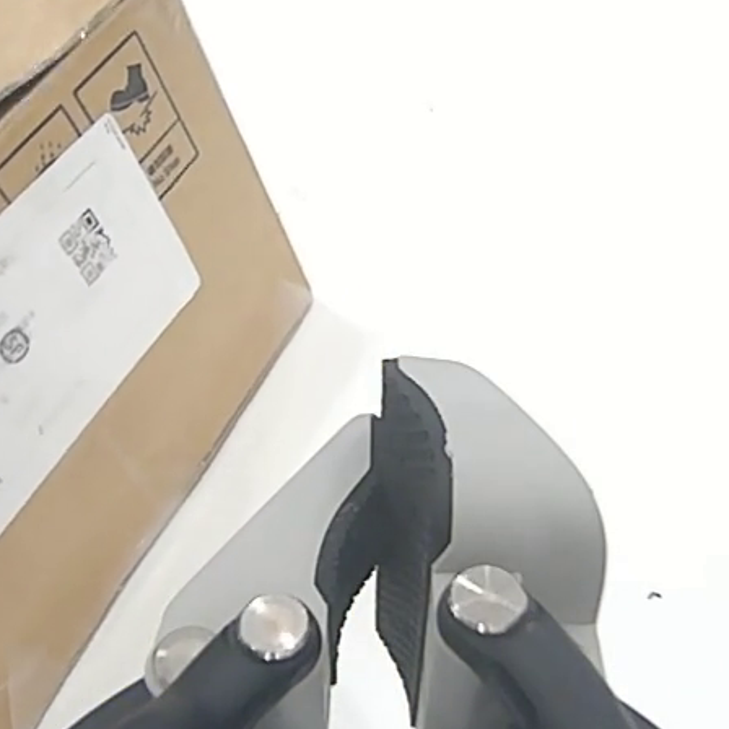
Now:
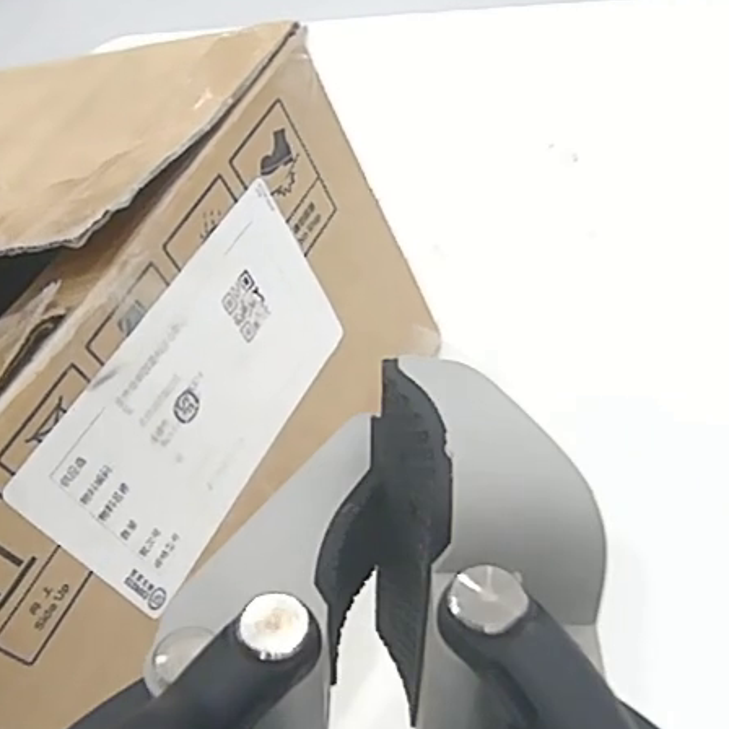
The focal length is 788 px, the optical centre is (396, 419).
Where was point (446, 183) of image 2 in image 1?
[308, 130]
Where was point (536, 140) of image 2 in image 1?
[396, 91]
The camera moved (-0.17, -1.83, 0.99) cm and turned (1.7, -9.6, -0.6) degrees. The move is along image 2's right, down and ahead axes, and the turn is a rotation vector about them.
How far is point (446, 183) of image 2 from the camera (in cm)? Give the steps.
Match in image 1: (308, 130)
Lens distortion: small
Without the rotation = (308, 130) rotated by (-1.7, 9.6, 0.6) degrees = (444, 157)
Shift in y = 157 − 183 = -26 px
Pixels from centre = 157 − 419 = -262 px
Depth = (focal length × move down − pixels from centre × move ahead) ÷ shift = (788 × (-1.83) − (-262) × 0.99) ÷ (-26) = (-1442.04 − (-259.38)) ÷ (-26) = -1182.66 ÷ (-26) = 45.5 cm
